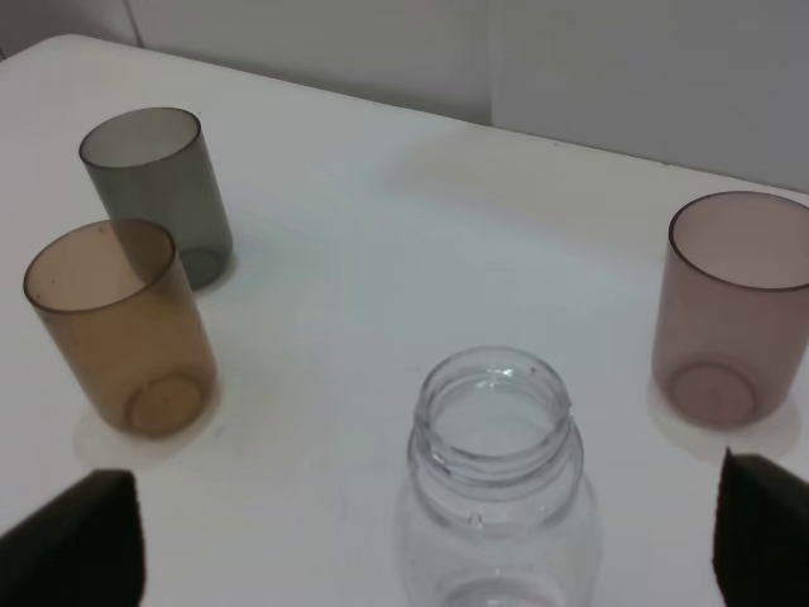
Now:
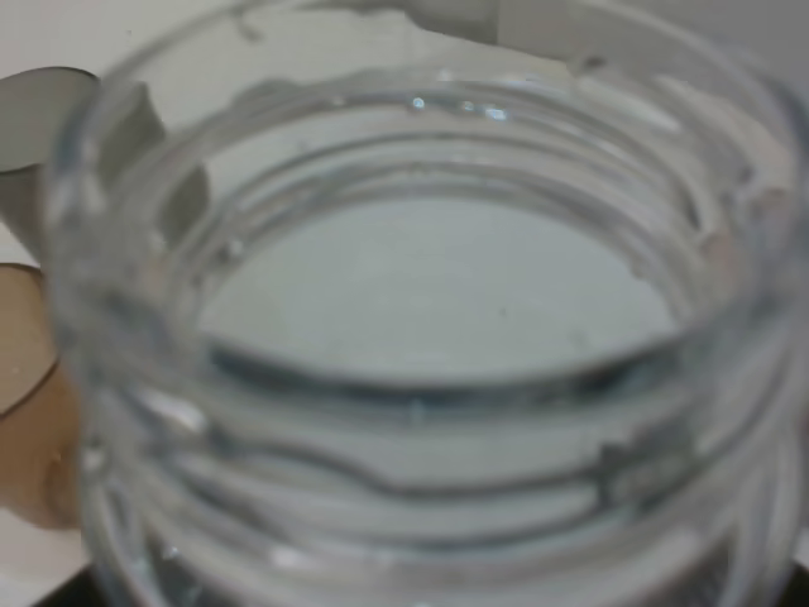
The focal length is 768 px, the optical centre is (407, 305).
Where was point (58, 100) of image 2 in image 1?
[162, 125]
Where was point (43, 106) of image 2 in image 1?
[151, 129]
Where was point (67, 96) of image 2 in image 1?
[169, 123]
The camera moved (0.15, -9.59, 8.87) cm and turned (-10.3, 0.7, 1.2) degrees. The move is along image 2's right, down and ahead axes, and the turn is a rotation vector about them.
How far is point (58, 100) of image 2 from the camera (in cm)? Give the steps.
Same point in image 1: (162, 125)
Lens distortion: small
Corrected for the turn = (162, 125) rotated by (10.3, -0.7, -1.2) degrees = (131, -24)
Shift in y = -24 - 100 = -124 px
Pixels from centre = -24 - 305 = -329 px
Depth = (focal length · move down - pixels from centre · move ahead) / shift = (768 · (-9.59) - (-329) · 8.87) / (-124) = (-7365.12 - (-2918.23)) / (-124) = -4446.89 / (-124) = 35.9 cm
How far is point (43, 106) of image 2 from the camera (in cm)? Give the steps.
Same point in image 1: (151, 129)
Lens distortion: small
Corrected for the turn = (151, 129) rotated by (10.3, -0.7, -1.2) degrees = (119, -19)
Shift in y = -19 - 106 = -125 px
Pixels from centre = -19 - 305 = -324 px
Depth = (focal length · move down - pixels from centre · move ahead) / shift = (768 · (-9.59) - (-324) · 8.87) / (-125) = (-7365.12 - (-2873.88)) / (-125) = -4491.24 / (-125) = 35.9 cm
